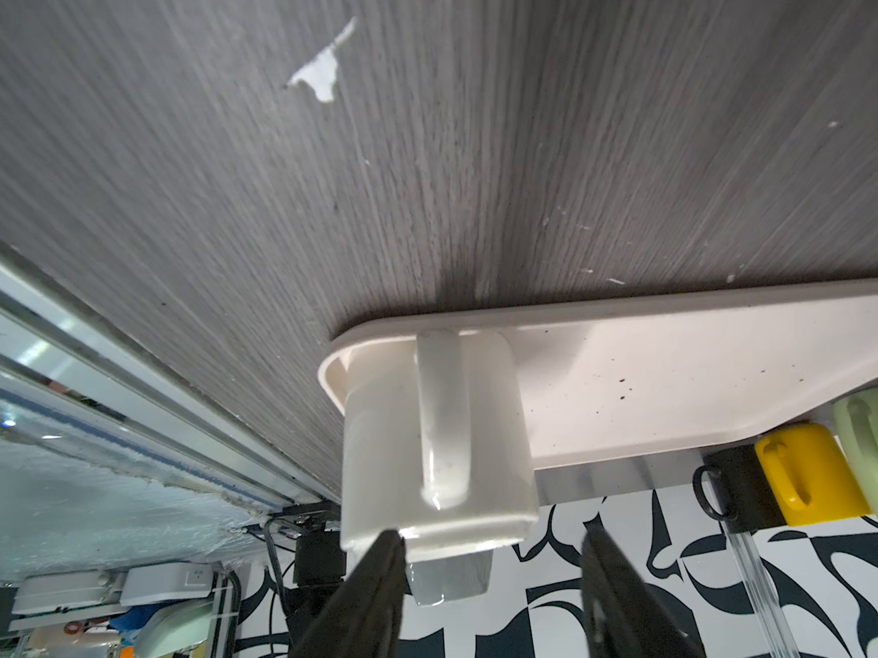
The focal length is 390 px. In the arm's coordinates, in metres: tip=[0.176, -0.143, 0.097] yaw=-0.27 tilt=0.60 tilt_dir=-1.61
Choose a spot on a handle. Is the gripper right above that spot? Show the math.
Handle: at (442, 378)
Spot straight below the gripper: (445, 252)
Offset right in the image ≈ -0.006 m
Offset up in the image ≈ -0.014 m
Image right, in the arm's axes = (cos(yaw), sin(yaw)) = (cos(-0.27), sin(-0.27)) = (0.964, -0.267)
Image up, in the arm's axes = (-sin(yaw), cos(yaw)) = (0.267, 0.964)
Move = offset right × image right + offset up × image up = -0.006 × (0.964, -0.267) + (-0.014) × (0.267, 0.964) = (-0.010, -0.012) m
Target = tip + move = (0.176, -0.143) + (-0.010, -0.012) = (0.166, -0.155) m
Length of the move = √((-0.010)² + (-0.012)²) = 0.016 m
Lined up (within 0.02 m)? 0.016 < 0.02, so yes
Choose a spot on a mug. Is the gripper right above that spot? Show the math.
Mug: at (438, 459)
Spot straight below the gripper: (445, 252)
Offset right in the image ≈ -0.011 m
Offset up in the image ≈ -0.022 m
Image right, in the arm's axes = (cos(yaw), sin(yaw)) = (cos(-0.27), sin(-0.27)) = (0.964, -0.267)
Image up, in the arm's axes = (-sin(yaw), cos(yaw)) = (0.267, 0.964)
Move = offset right × image right + offset up × image up = -0.011 × (0.964, -0.267) + (-0.022) × (0.267, 0.964) = (-0.016, -0.018) m
Target = tip + move = (0.176, -0.143) + (-0.016, -0.018) = (0.160, -0.161) m
Length of the move = √((-0.016)² + (-0.018)²) = 0.024 m
Lined up (within 0.02 m)? 0.024 ≥ 0.02, so no
